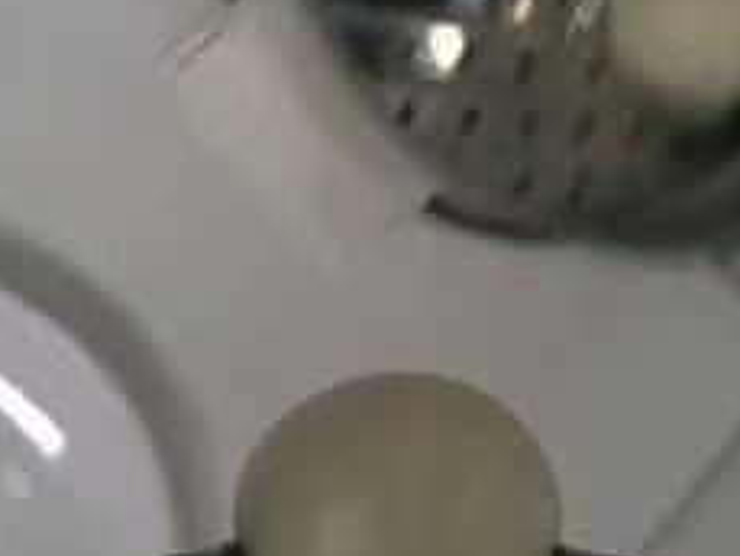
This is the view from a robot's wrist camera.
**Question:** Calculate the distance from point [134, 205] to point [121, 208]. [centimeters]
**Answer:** 0.6

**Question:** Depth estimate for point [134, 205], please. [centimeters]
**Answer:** 51.2

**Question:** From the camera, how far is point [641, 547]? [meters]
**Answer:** 0.641

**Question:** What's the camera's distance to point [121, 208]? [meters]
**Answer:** 0.510

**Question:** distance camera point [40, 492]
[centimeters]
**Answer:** 50.4

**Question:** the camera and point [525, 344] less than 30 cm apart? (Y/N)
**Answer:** N

